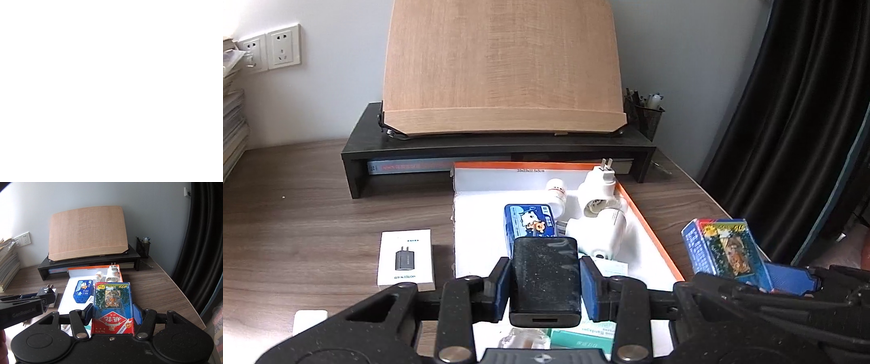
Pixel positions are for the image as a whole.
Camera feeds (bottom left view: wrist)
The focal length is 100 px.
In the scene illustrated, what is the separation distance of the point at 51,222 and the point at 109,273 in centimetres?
42.0

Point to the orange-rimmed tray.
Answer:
(83, 269)

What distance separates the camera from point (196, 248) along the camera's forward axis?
490 mm

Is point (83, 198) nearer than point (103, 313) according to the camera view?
No

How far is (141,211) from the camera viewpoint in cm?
50.6

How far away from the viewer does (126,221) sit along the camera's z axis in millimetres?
538

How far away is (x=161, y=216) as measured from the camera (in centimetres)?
52.8

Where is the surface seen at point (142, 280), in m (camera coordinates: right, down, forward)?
(0.130, 0.000, 0.434)

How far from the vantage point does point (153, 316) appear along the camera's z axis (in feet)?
0.262

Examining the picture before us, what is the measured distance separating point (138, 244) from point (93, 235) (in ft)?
0.890

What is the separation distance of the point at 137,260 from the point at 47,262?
430mm

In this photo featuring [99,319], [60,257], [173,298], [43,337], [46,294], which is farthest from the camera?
[60,257]

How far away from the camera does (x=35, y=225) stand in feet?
1.473

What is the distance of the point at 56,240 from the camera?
43.1 centimetres

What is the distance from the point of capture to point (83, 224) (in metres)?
0.440

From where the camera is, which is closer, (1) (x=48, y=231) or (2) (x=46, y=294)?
(2) (x=46, y=294)

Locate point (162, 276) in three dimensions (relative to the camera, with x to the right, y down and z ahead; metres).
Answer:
(0.237, -0.016, 0.452)

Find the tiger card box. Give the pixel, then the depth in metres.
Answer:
(113,308), 0.131 metres

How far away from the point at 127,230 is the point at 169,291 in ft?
1.376
